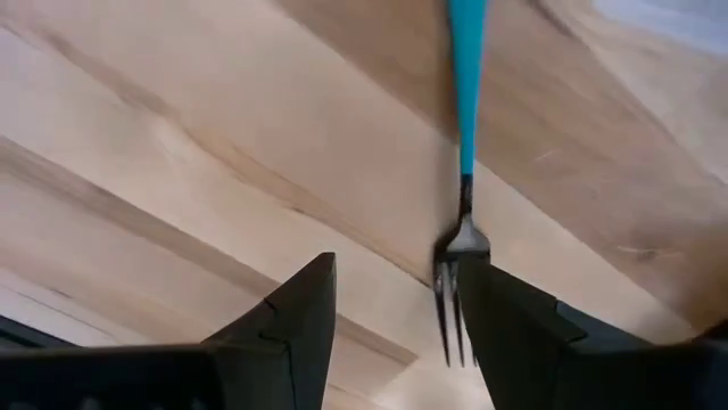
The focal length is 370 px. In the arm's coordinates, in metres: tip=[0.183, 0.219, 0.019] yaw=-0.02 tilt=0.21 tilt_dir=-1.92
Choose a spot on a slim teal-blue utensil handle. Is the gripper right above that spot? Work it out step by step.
Slim teal-blue utensil handle: at (469, 90)
Where the gripper would land: (405, 206)
Error right in the image ≈ 0.017 m
Error up in the image ≈ 0.044 m
Image right, in the arm's axes = (cos(yaw), sin(yaw)) = (cos(-0.02), sin(-0.02)) = (1.000, -0.020)
Image up, in the arm's axes = (-sin(yaw), cos(yaw)) = (0.020, 1.000)
Move = error right × image right + error up × image up = 0.017 × (1.000, -0.020) + 0.044 × (0.020, 1.000) = (0.018, 0.044) m
Goal = tip + move = (0.183, 0.219) + (0.018, 0.044) = (0.201, 0.263) m
Distance to move = √(0.018² + 0.044²) = 0.048 m
Lined up (within 0.02 m)? 0.048 ≥ 0.02, so no
